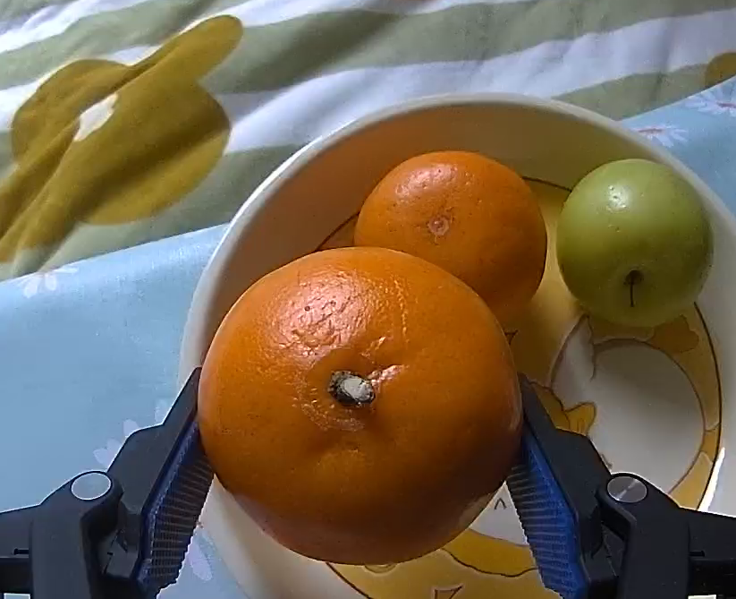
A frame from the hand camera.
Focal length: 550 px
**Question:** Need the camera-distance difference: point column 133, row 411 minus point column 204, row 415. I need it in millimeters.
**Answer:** Approximately 85 mm.

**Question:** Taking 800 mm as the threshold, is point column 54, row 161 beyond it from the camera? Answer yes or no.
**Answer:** No.

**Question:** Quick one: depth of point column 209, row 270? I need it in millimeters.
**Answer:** Point column 209, row 270 sits about 156 mm away.

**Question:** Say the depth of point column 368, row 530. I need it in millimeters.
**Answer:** About 80 mm.

